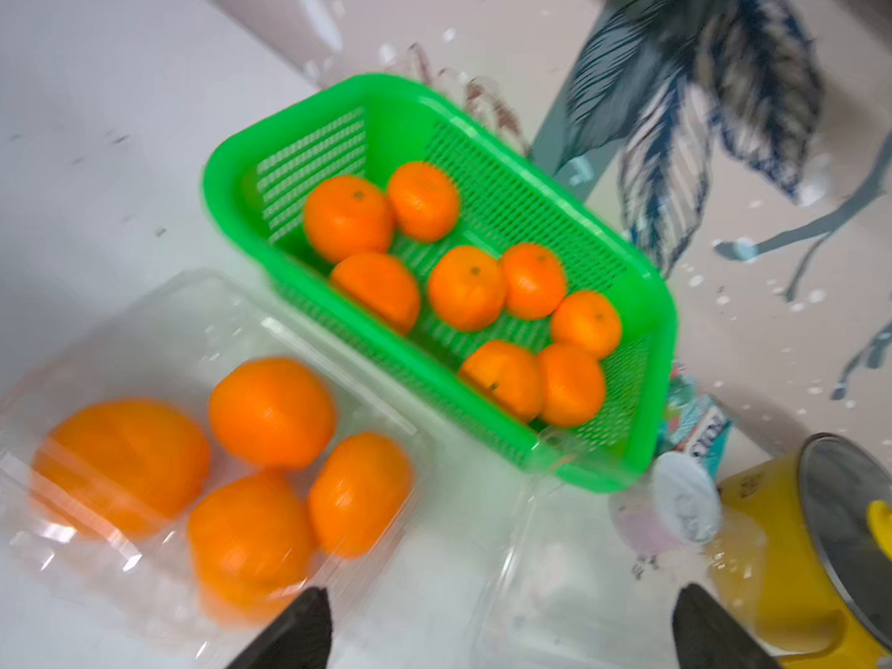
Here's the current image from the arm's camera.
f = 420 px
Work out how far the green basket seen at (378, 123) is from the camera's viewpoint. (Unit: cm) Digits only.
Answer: 41.0
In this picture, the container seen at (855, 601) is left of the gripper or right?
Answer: right
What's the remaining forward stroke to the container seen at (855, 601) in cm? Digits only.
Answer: 14.4
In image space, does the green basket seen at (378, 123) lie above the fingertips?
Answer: yes
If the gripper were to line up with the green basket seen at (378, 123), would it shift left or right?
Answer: left
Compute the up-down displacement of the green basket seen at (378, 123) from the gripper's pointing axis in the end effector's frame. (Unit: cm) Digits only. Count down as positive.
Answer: -10.1
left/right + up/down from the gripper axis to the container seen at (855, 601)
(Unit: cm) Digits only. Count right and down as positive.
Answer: 25.7, 19.5
